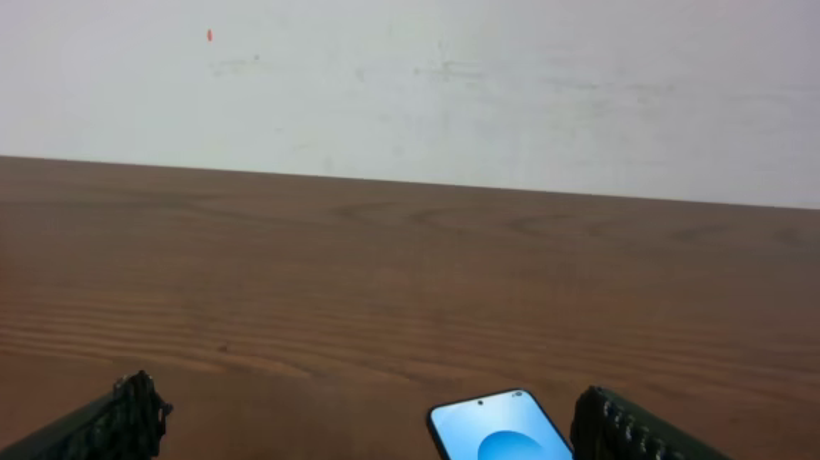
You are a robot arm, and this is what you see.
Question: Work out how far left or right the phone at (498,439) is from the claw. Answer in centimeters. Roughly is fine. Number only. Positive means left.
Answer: -8

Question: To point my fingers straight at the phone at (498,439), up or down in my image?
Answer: down

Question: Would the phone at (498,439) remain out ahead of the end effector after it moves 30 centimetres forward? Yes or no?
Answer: no

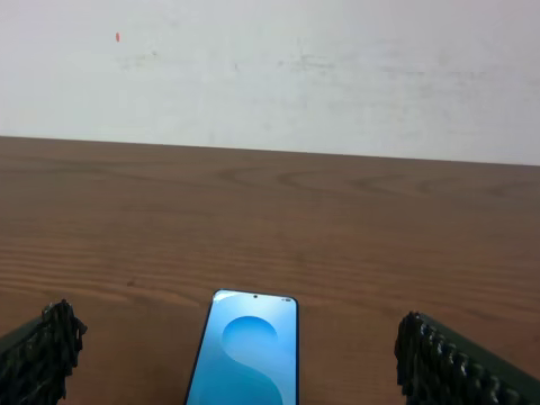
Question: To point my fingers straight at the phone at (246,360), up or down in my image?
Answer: down

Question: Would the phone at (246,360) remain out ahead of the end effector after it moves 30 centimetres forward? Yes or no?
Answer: no

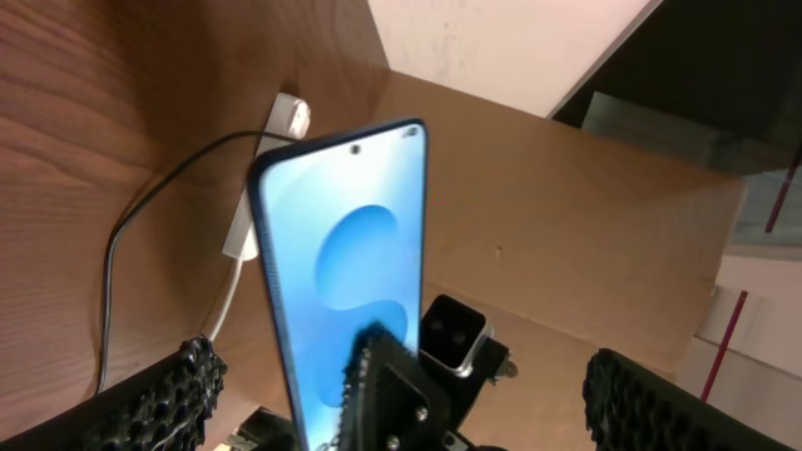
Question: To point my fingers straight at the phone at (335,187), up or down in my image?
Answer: up

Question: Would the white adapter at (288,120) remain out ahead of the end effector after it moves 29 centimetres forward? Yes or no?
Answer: yes

